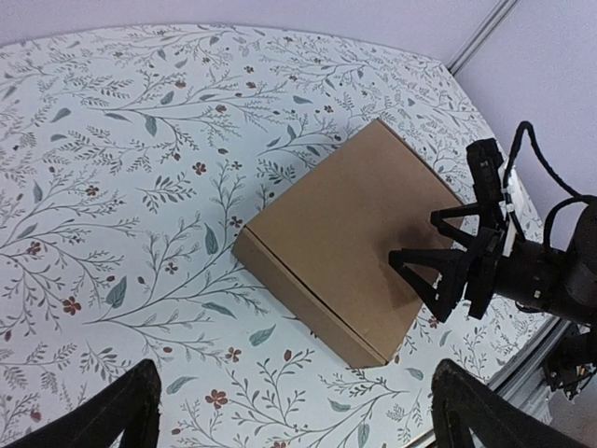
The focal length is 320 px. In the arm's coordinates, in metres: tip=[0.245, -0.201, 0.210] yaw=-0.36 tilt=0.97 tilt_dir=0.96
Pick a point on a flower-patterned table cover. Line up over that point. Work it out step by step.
Flower-patterned table cover: pixel (150, 137)
Going straight down, the gripper lands at: (218, 375)
Error right in the picture ≈ -0.115 m
Error up in the picture ≈ 0.257 m
Picture right, in the arm's axes = (cos(yaw), sin(yaw)) = (cos(-0.36), sin(-0.36)) = (0.936, -0.352)
Picture up, in the arm's axes = (-sin(yaw), cos(yaw)) = (0.352, 0.936)
Move = error right × picture right + error up × picture up = -0.115 × (0.936, -0.352) + 0.257 × (0.352, 0.936) = (-0.017, 0.281) m
New position = tip + move = (0.245, -0.201) + (-0.017, 0.281) = (0.228, 0.080) m
Distance to move = √((-0.017)² + 0.281²) = 0.282 m
Lined up to begin with (within 0.02 m)? 0.282 ≥ 0.02, so no
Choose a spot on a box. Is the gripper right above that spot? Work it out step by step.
Box: pixel (318, 246)
Going straight down, the gripper lands at: (218, 375)
Error right in the picture ≈ 0.074 m
Error up in the picture ≈ 0.119 m
Picture right, in the arm's axes = (cos(yaw), sin(yaw)) = (cos(-0.36), sin(-0.36)) = (0.936, -0.352)
Picture up, in the arm's axes = (-sin(yaw), cos(yaw)) = (0.352, 0.936)
Move = error right × picture right + error up × picture up = 0.074 × (0.936, -0.352) + 0.119 × (0.352, 0.936) = (0.111, 0.085) m
New position = tip + move = (0.245, -0.201) + (0.111, 0.085) = (0.356, -0.116) m
Distance to move = √(0.111² + 0.085²) = 0.140 m
Lined up (within 0.02 m)? 0.140 ≥ 0.02, so no
